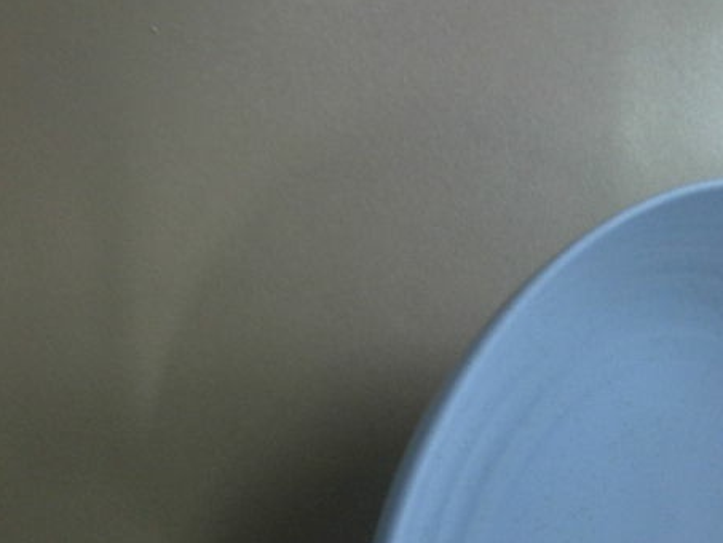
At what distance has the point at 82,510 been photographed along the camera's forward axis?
166 mm

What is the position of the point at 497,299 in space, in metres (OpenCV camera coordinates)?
(0.041, 0.009, 0.228)

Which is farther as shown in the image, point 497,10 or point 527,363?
point 497,10

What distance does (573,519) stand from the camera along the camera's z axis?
18.8 cm

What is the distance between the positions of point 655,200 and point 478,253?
5.9 centimetres

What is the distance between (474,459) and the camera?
0.172m

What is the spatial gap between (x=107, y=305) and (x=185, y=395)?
29 mm

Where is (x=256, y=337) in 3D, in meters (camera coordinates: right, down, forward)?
(-0.027, 0.017, 0.191)

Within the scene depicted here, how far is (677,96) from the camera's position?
0.270m

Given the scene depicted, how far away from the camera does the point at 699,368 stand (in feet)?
0.674

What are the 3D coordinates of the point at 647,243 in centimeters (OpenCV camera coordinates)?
(6.8, -0.7, 18.5)

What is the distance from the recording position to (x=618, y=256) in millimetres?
181

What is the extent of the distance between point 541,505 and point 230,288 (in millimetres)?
94

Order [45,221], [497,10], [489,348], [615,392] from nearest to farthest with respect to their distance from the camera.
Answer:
[489,348]
[45,221]
[615,392]
[497,10]

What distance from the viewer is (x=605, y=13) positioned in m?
0.259

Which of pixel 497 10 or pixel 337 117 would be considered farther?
pixel 497 10

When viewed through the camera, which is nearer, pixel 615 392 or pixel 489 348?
pixel 489 348

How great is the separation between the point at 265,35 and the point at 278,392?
96 millimetres

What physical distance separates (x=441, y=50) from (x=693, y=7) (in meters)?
0.110

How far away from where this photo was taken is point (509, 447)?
17.8 cm

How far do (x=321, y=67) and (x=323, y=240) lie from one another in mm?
49

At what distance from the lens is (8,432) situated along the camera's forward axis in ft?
0.528

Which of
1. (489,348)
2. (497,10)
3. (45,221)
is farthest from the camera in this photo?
(497,10)
